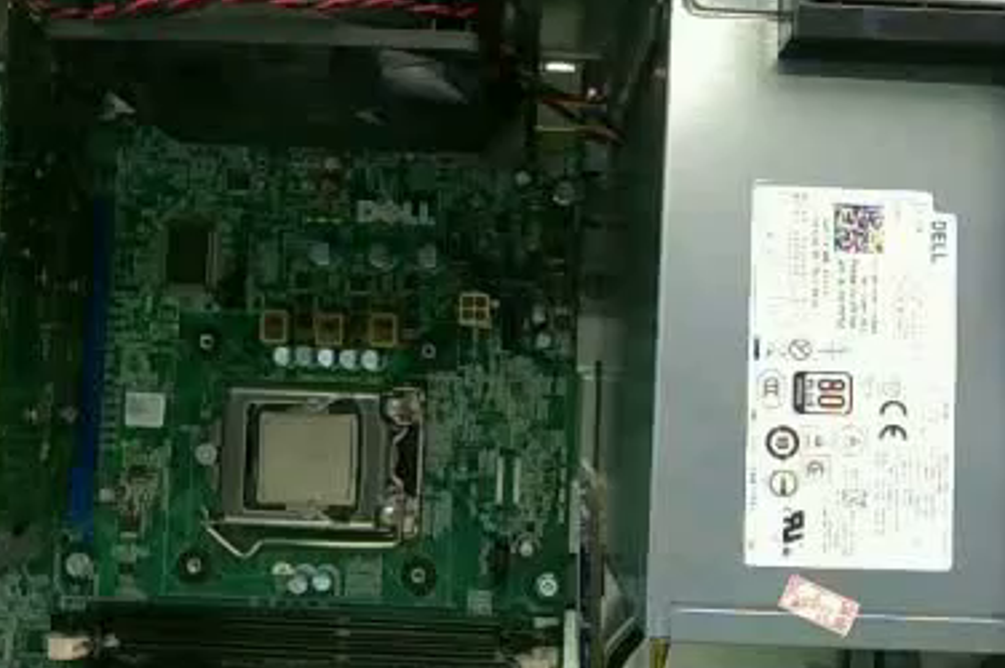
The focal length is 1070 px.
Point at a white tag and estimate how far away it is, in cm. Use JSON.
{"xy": [851, 324], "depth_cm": 21.6}
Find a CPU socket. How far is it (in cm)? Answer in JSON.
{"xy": [316, 460], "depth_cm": 34.9}
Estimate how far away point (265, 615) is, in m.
0.35
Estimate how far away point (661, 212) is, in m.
0.22
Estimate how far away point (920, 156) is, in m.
0.22
